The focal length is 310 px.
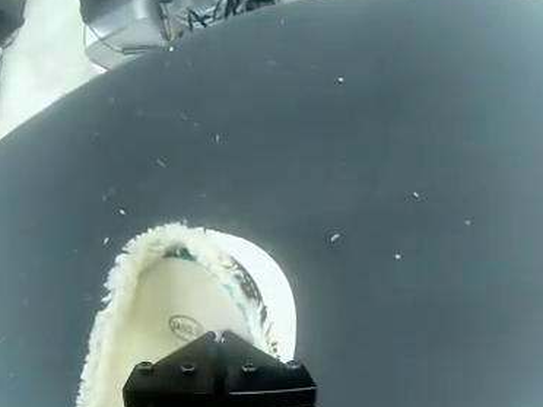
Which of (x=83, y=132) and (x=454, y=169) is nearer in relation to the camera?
(x=454, y=169)

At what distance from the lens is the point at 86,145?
0.527ft

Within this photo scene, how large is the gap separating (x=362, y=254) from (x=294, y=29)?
0.124m

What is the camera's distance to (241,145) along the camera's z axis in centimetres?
14.9

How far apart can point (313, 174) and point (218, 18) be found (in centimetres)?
89.3

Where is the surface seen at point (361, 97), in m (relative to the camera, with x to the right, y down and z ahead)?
(0.047, -0.053, 0.145)

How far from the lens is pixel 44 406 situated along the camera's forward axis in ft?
0.473

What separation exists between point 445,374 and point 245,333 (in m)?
0.111

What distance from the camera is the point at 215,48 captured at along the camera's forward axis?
158 mm

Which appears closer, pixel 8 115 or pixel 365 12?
pixel 365 12

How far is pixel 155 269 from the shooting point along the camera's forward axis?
3.96 inches

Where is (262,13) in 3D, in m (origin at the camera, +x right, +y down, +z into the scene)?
(-0.001, -0.112, 0.158)

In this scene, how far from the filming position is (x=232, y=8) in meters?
0.814

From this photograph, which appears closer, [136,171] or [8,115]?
[136,171]

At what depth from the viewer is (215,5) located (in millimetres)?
817

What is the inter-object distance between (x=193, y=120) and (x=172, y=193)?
1.57 inches

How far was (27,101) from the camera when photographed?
3.433 ft

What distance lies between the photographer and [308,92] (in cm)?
14.8

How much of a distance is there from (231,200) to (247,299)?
5.5cm

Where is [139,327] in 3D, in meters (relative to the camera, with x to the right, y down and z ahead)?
(-0.047, 0.045, 0.098)

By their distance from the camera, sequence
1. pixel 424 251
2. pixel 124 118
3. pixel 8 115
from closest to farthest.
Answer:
1. pixel 424 251
2. pixel 124 118
3. pixel 8 115

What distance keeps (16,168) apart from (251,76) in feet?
0.587

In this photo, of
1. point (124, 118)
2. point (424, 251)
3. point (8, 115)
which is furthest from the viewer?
point (8, 115)
